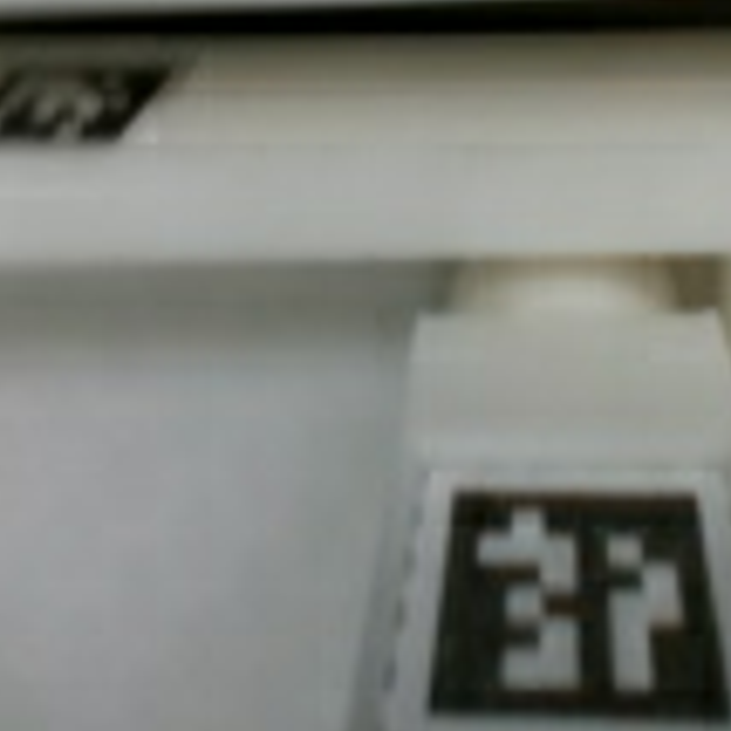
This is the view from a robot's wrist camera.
Q1. I'd like the distance from the camera to the spot at (310, 645). Measure in centimetres. Reply in plain English.
A1. I'd say 13.6 centimetres.

Q2. What is the Euclidean distance between the spot at (713, 310) and the spot at (631, 44)? Measure in centimetres. Reply in plain English.
A2. They're about 2.1 centimetres apart.

Q3. Is the spot at (713, 310) located more distant from the camera compared to the spot at (290, 23)? Answer yes or no.
A3. no

Q4. what depth is the spot at (153, 64) at
Measure in centimetres. Reply in plain English.
A4. Estimated at 12.2 centimetres.

Q5. how far away is the spot at (631, 44) from the camera in this shot
Measure in centimetres. Reply in plain English.
A5. The spot at (631, 44) sits about 11.5 centimetres away.

Q6. What's the as-the-crow-flies distance from the spot at (30, 187) to the spot at (536, 283)? Measure in centimetres. Reply in plain English.
A6. Roughly 5.0 centimetres in a straight line.

Q7. I need the actual distance from the spot at (153, 64) to the spot at (310, 645), not the on-screen one. Measure in centimetres. Reply in plain English.
A7. roughly 4.4 centimetres

